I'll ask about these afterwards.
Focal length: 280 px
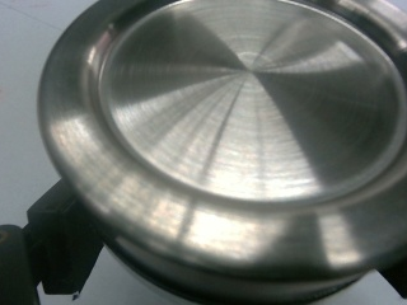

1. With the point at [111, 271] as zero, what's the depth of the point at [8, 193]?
28 mm
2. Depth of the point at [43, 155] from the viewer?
186 mm
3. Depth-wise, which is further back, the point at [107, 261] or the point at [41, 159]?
the point at [41, 159]
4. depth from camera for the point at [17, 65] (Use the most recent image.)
244 mm
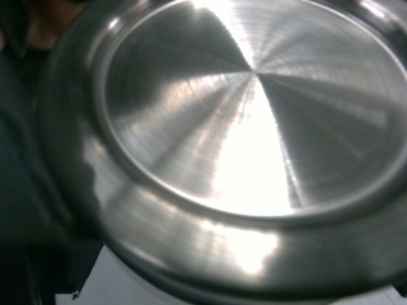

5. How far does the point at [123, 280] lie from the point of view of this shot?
194 mm
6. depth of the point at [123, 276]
196 mm
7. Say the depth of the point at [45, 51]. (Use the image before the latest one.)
255 mm
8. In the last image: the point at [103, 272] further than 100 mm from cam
yes
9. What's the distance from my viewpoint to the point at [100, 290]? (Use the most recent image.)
191 mm
